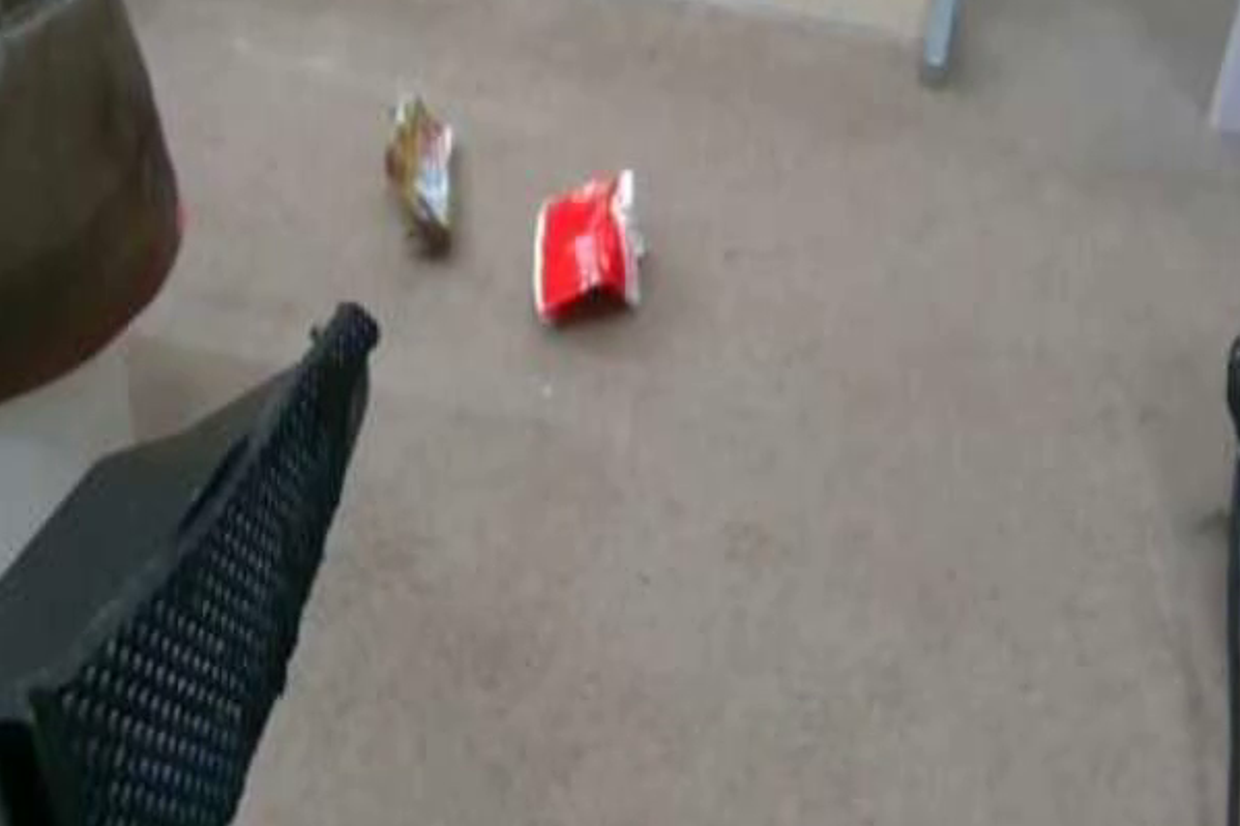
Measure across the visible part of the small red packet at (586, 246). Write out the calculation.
Physical span ≈ 9.6 cm
Endpoints: (534, 253), (641, 239)
Span in the image = √((641 − 534)² + (253 − 239)²) = 108 px
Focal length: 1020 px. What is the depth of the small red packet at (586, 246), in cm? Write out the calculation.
Depth = focal length × physical span ÷ span in the image = 1020 × 9.6 ÷ 108 = 90.7 cm
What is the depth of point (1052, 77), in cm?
144.6
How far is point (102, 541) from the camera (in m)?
0.086
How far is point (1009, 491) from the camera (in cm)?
77.4
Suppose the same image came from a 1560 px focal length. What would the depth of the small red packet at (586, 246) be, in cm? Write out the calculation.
Depth = focal length × physical span ÷ span in the image = 1560 × 9.6 ÷ 108 = 138.7 cm
